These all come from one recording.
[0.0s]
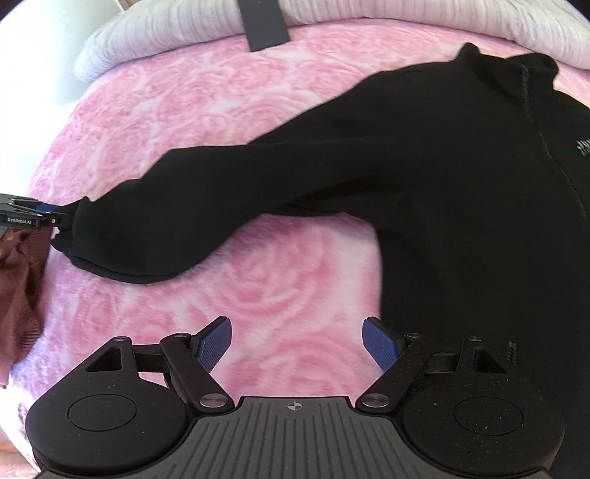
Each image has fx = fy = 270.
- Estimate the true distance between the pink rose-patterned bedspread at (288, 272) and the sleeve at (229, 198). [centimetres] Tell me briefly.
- 7.2 centimetres
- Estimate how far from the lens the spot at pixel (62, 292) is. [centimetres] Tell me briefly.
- It's about 25.0 centimetres away.
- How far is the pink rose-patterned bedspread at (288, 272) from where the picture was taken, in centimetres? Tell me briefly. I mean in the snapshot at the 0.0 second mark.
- It's about 21.0 centimetres away.
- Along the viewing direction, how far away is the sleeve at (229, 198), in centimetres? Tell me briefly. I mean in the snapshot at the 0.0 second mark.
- I'd say 19.6 centimetres.
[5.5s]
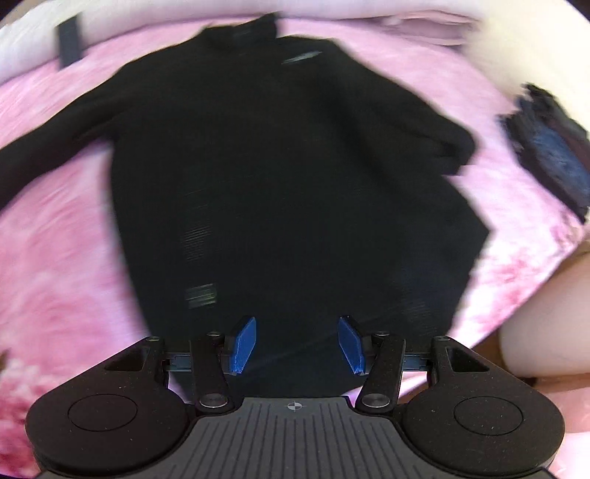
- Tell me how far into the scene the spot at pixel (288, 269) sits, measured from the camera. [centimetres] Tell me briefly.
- Maybe 24.2 centimetres.
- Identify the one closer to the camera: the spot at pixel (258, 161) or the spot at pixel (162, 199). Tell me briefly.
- The spot at pixel (162, 199).
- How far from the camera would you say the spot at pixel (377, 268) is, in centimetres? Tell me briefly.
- About 26.0 centimetres.
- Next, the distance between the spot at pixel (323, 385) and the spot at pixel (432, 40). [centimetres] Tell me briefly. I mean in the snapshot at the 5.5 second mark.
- It's about 108.0 centimetres.
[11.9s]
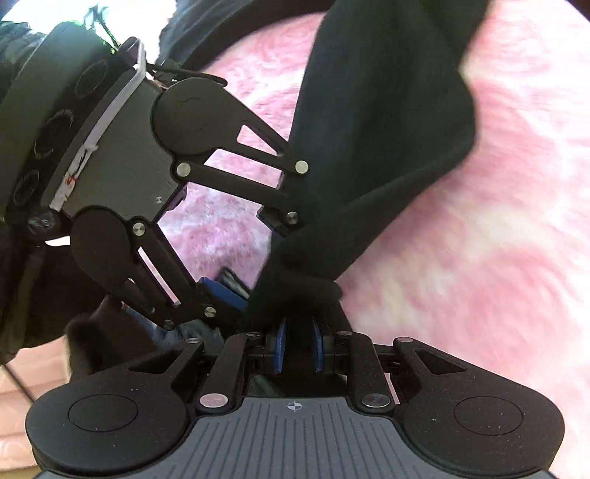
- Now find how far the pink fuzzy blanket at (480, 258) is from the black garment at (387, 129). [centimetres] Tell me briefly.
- 15.2 centimetres
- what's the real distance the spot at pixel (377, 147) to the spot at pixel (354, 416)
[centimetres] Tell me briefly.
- Just about 22.3 centimetres.
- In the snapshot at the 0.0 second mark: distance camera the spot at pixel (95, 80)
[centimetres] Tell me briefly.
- Roughly 53.0 centimetres from the viewpoint.
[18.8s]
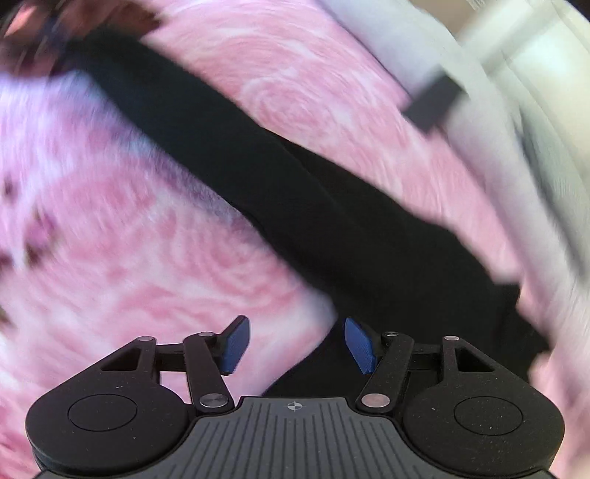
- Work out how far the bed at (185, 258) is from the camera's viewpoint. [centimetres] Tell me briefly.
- It's roughly 17.4 centimetres from the lens.
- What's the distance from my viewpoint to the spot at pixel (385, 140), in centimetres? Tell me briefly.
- The depth is 33.2 centimetres.
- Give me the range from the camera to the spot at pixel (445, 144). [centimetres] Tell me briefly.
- Roughly 40.1 centimetres.
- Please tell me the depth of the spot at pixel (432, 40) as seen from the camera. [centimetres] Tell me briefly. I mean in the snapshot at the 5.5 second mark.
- I'd say 64.6 centimetres.
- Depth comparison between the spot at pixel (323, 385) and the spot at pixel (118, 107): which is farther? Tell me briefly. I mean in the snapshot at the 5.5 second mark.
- The spot at pixel (118, 107) is the farther one.
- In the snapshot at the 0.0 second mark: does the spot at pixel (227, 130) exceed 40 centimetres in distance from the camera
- no
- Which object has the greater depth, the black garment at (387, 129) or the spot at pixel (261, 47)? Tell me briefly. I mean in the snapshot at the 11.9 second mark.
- Farther: the spot at pixel (261, 47)
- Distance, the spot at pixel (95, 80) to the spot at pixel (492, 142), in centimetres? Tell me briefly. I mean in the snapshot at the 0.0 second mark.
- I get 94.9 centimetres.
